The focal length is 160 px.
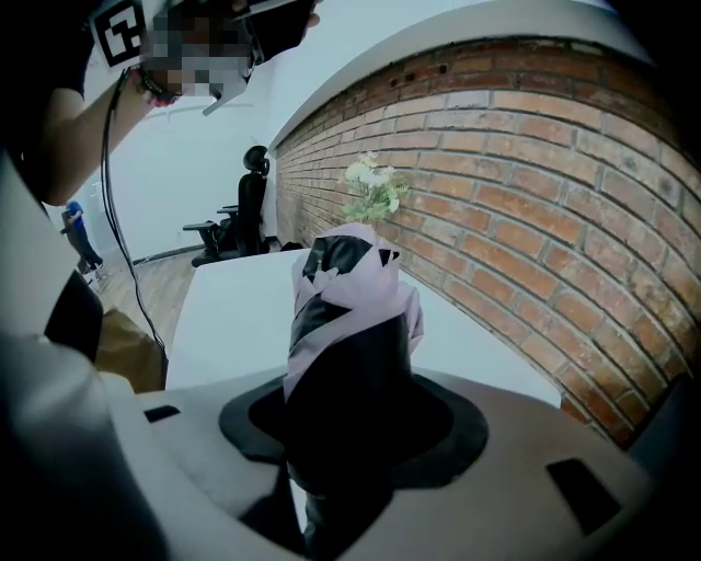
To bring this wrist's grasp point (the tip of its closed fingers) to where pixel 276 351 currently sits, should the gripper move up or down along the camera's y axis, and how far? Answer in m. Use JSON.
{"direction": "down", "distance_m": 0.054}

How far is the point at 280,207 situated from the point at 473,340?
220.2cm

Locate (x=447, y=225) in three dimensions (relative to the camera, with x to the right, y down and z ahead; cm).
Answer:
(23.5, -14.1, 37.2)

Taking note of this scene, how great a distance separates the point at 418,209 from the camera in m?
0.428

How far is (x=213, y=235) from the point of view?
0.998 m

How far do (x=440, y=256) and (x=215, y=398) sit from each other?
1.728ft

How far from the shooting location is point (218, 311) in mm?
270

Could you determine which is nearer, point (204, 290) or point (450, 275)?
point (204, 290)

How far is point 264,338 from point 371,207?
39.6cm

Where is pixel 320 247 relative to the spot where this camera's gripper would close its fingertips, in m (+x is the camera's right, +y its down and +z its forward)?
(-0.015, -0.077, 0.004)

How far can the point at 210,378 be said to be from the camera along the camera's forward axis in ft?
0.552

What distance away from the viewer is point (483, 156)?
25.2 cm

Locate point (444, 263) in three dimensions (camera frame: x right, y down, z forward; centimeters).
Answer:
(23.7, -4.8, 40.2)

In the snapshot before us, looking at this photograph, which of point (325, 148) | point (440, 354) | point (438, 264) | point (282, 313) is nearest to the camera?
point (440, 354)

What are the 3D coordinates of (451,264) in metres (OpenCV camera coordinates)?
(0.249, -0.043, 0.384)

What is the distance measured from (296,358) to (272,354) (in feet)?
0.629

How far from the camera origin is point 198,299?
0.929 ft

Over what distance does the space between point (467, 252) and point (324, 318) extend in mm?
396

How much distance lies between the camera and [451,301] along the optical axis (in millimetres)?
399

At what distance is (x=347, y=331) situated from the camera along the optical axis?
0.076m

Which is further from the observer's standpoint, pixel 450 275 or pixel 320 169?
pixel 320 169

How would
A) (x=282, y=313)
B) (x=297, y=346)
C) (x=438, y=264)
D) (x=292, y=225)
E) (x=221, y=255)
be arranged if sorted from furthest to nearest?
(x=292, y=225) > (x=221, y=255) > (x=438, y=264) > (x=282, y=313) > (x=297, y=346)

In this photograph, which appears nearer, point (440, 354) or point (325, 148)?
point (440, 354)

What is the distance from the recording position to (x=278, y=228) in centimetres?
215.0

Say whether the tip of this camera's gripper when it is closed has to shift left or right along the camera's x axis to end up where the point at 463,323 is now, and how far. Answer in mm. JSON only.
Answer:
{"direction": "right", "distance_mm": 262}

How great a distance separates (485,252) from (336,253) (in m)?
0.367

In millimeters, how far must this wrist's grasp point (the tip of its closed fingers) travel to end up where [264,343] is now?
193
